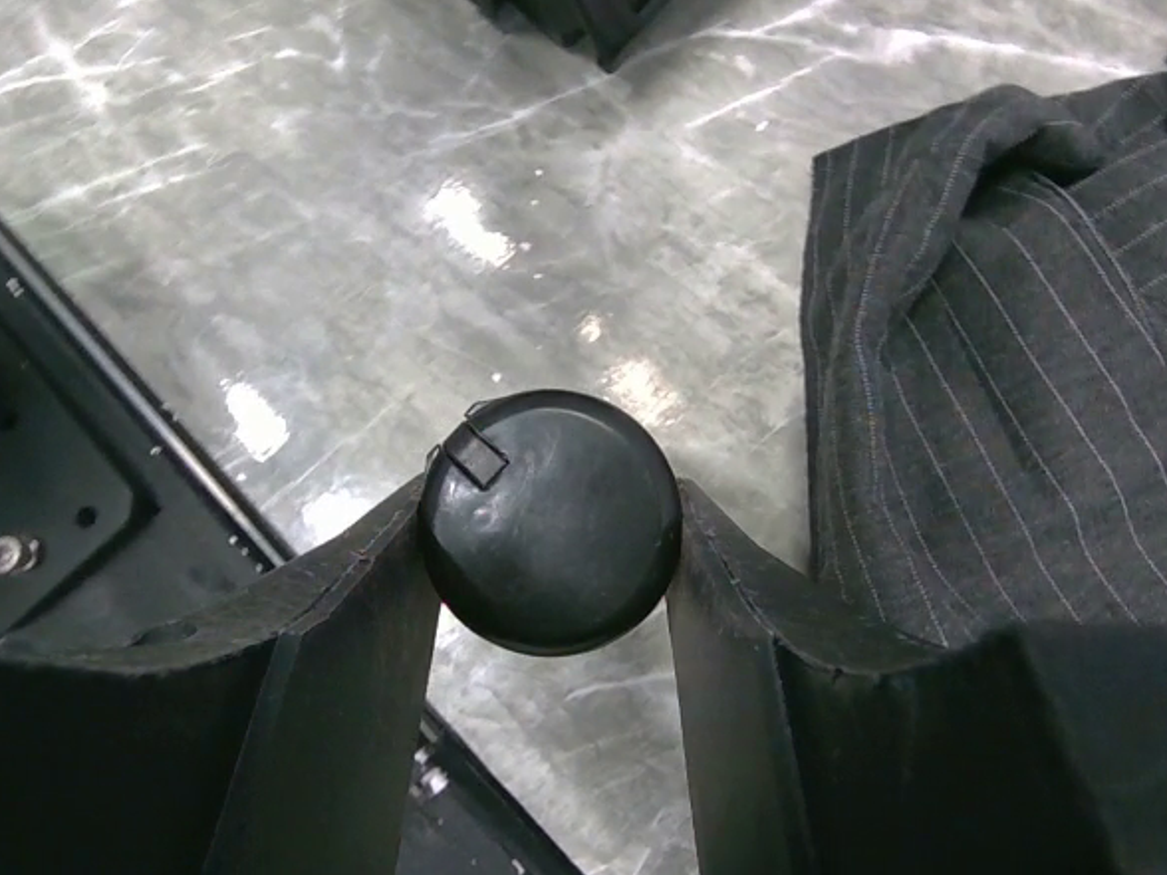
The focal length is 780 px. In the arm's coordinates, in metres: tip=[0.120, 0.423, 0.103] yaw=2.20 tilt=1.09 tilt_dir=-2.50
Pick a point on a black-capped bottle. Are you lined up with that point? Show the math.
Black-capped bottle: pixel (550, 504)
Going straight down, the gripper lands at: (553, 497)
Offset right in the picture ≈ 0.000 m
Offset up in the picture ≈ -0.003 m
Picture right, in the arm's axes = (cos(yaw), sin(yaw)) = (cos(2.20), sin(2.20)) = (-0.589, 0.808)
Picture up, in the arm's axes = (-sin(yaw), cos(yaw)) = (-0.808, -0.589)
Move = offset right × picture right + offset up × picture up = 0.000 × (-0.589, 0.808) + (-0.003) × (-0.808, -0.589) = (0.002, 0.002) m
New position = tip + move = (0.120, 0.423) + (0.002, 0.002) = (0.122, 0.425) m
Distance to move = √(0.002² + 0.002²) = 0.003 m
Lined up (within 0.02 m)? 0.003 < 0.02, so yes
